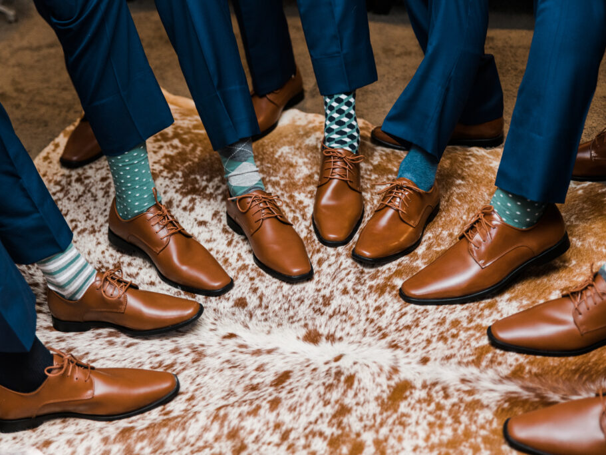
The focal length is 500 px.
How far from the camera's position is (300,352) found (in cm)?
107

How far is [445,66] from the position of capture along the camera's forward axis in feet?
3.89

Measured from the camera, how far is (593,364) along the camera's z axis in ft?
2.90

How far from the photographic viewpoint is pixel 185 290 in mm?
1250

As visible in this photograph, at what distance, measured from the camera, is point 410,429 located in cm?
84

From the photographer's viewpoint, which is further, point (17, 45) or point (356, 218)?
point (17, 45)

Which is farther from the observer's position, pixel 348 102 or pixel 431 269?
pixel 348 102

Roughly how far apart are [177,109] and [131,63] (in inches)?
22.5

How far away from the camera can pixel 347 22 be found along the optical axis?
128cm

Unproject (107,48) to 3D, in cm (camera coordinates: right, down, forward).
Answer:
(-45, -41, 116)

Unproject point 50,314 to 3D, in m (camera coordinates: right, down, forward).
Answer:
(-0.62, 0.21, 1.24)

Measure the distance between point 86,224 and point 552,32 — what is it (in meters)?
1.27

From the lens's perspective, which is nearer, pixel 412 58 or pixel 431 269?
pixel 431 269

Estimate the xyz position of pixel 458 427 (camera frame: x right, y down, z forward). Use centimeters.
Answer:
(26, 33, 82)

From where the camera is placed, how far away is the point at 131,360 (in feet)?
3.56

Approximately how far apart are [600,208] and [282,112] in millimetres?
1056

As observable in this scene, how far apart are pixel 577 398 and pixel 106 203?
1.29 metres

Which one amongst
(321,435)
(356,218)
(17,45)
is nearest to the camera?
(321,435)

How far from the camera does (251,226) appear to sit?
1.28m

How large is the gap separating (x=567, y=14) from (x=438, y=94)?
0.32 meters

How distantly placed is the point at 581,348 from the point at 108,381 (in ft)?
2.90

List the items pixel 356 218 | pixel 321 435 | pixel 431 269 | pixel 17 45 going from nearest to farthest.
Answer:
pixel 321 435 → pixel 431 269 → pixel 356 218 → pixel 17 45

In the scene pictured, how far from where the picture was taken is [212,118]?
1.28 meters
